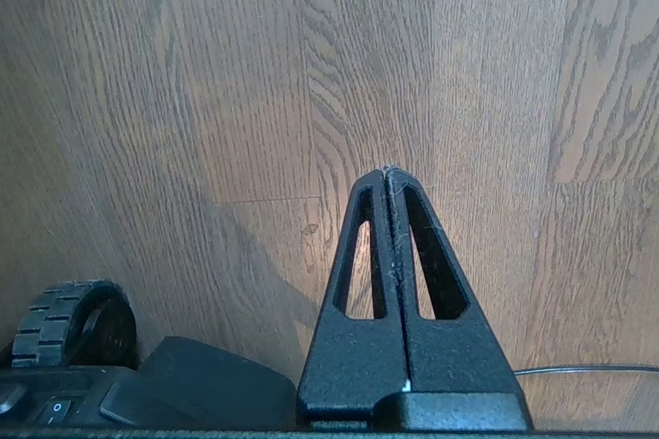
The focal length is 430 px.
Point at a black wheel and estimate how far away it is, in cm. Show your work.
Location: (77, 324)
Endpoints: (21, 323), (135, 324)
Size in the image = sqrt((135 - 21)**2 + (324 - 323)**2) = 114 px
Physical size ~ 12.0 cm
Distance = focal length * physical size / size in the image = 430 * 12.0 / 114 = 45.3 cm
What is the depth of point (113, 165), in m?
0.470
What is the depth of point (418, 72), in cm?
42.2
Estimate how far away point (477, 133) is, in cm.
44.4
